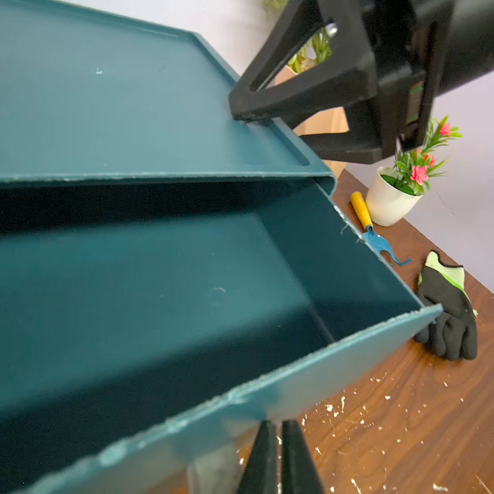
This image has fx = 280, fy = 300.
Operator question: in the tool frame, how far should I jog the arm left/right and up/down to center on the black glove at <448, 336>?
0.251 m right, 0.174 m down
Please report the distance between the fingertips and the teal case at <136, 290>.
0.090 m
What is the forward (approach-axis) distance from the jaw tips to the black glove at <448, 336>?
0.252 m
